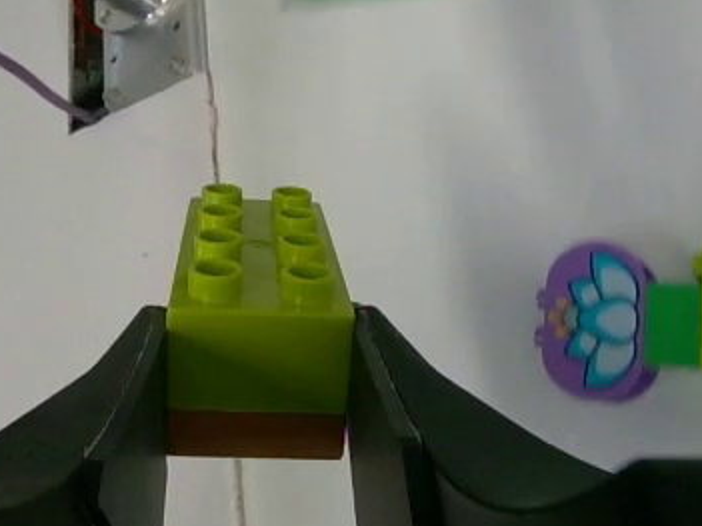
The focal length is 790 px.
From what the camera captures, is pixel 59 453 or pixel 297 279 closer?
pixel 59 453

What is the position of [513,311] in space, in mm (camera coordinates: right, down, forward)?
(73, 21, 368)

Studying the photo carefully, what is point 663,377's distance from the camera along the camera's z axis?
1.087 feet

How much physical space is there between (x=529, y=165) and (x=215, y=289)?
0.892 ft

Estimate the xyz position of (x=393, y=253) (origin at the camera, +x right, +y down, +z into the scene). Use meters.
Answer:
(0.021, -0.005, 0.405)

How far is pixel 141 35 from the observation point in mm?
527

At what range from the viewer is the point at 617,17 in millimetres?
366

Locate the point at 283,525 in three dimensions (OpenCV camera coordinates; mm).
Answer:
(-35, 134, 409)

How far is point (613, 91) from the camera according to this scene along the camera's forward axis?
0.36 meters

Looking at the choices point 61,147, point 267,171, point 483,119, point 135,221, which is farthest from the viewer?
point 61,147

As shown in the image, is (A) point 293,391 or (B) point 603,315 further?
(B) point 603,315

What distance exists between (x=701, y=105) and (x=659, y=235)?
5.8 centimetres

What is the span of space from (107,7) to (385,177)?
263 millimetres

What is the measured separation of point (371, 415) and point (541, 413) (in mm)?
257

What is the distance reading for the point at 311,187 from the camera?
43.8cm

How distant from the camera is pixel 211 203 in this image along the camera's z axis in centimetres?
17.2

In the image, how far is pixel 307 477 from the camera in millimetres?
407

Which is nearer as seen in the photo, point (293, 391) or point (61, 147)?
point (293, 391)

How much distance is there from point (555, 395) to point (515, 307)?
0.139 feet

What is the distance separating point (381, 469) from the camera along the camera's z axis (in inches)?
4.15

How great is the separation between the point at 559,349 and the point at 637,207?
74mm

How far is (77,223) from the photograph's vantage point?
529 mm

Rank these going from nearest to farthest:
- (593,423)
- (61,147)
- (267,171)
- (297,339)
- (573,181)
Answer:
(297,339), (593,423), (573,181), (267,171), (61,147)
